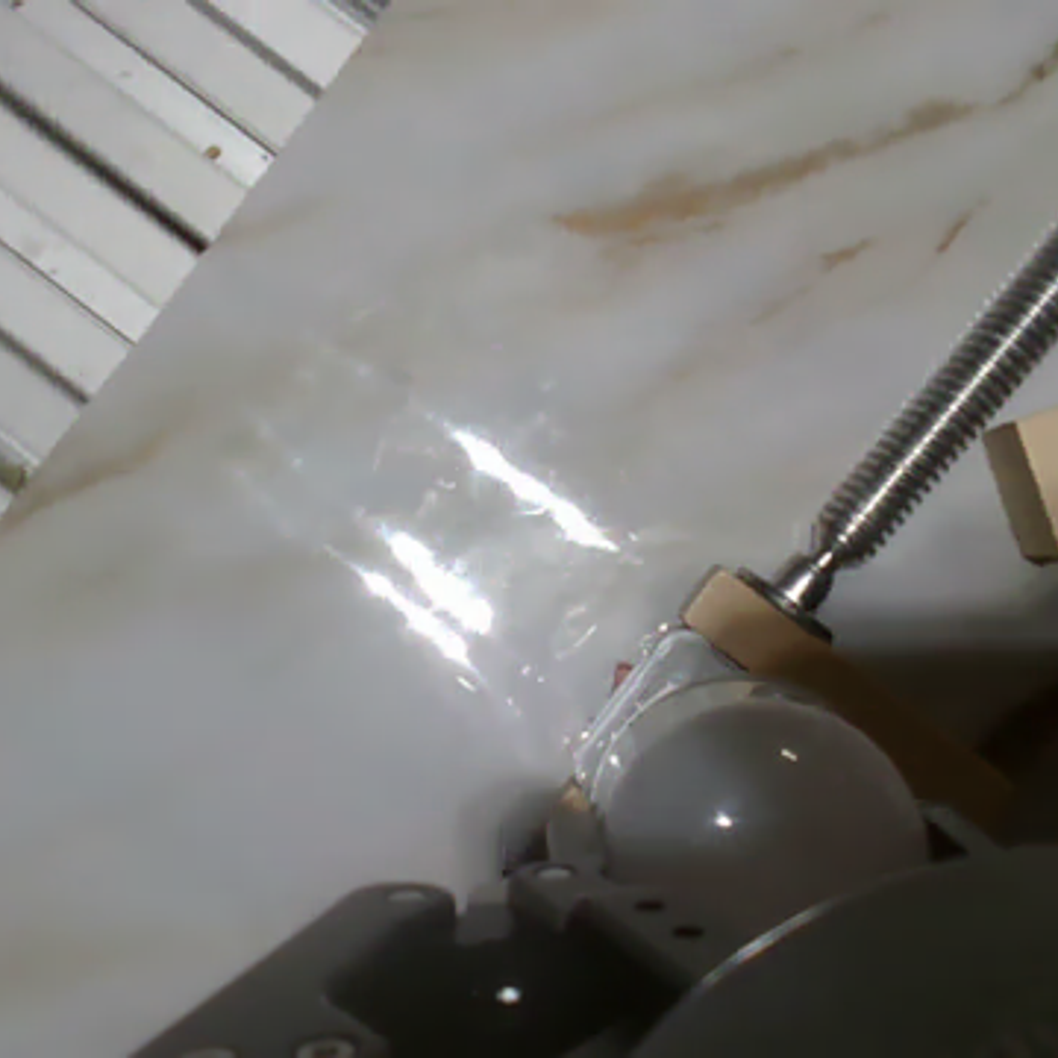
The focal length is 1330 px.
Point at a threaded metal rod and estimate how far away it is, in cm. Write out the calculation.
Location: (1015, 333)
Endpoints: (977, 317), (1035, 367)
Size in the image = √((1035 − 977)² + (367 − 317)²) = 77 px
Real size ≈ 1.6 cm
Depth = focal length × real size ÷ size in the image = 1330 × 1.6 ÷ 77 = 27.6 cm
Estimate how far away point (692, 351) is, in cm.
30.9
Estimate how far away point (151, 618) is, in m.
0.315
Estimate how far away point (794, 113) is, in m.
0.309
